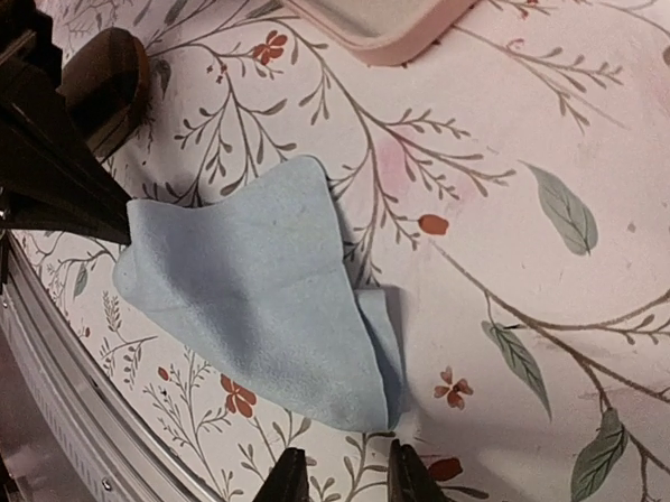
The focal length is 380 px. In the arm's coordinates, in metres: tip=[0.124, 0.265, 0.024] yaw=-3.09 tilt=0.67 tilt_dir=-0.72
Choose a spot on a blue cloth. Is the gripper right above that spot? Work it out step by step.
Blue cloth: pixel (242, 277)
Going straight down, the gripper lands at: (375, 438)
Error right in the image ≈ -0.045 m
Error up in the image ≈ 0.050 m
Image right, in the arm's axes = (cos(yaw), sin(yaw)) = (cos(-3.09), sin(-3.09)) = (-0.999, -0.052)
Image up, in the arm's axes = (-sin(yaw), cos(yaw)) = (0.052, -0.999)
Move = error right · image right + error up · image up = -0.045 · (-0.999, -0.052) + 0.050 · (0.052, -0.999) = (0.048, -0.048) m
Target = tip + move = (0.124, 0.265) + (0.048, -0.048) = (0.172, 0.217) m
Length of the move = √(0.048² + (-0.048)²) = 0.068 m
Lined up (within 0.02 m)? 0.068 ≥ 0.02, so no
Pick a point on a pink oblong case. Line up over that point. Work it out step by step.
Pink oblong case: pixel (406, 27)
Going straight down, the gripper lands at: (375, 438)
Error right in the image ≈ 0.020 m
Error up in the image ≈ 0.115 m
Image right, in the arm's axes = (cos(yaw), sin(yaw)) = (cos(-3.09), sin(-3.09)) = (-0.999, -0.052)
Image up, in the arm's axes = (-sin(yaw), cos(yaw)) = (0.052, -0.999)
Move = error right · image right + error up · image up = 0.020 · (-0.999, -0.052) + 0.115 · (0.052, -0.999) = (-0.014, -0.116) m
Target = tip + move = (0.124, 0.265) + (-0.014, -0.116) = (0.110, 0.149) m
Length of the move = √((-0.014)² + (-0.116)²) = 0.117 m
Lined up before the move (within 0.02 m)? 0.117 ≥ 0.02, so no
